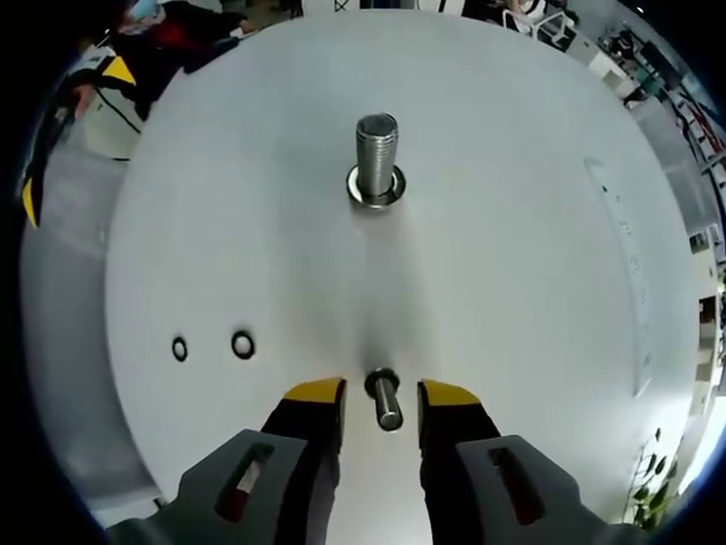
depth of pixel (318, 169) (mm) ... 157
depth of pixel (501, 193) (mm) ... 155
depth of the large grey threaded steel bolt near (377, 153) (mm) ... 98
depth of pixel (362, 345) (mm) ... 136
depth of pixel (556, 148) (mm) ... 168
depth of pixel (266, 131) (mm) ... 165
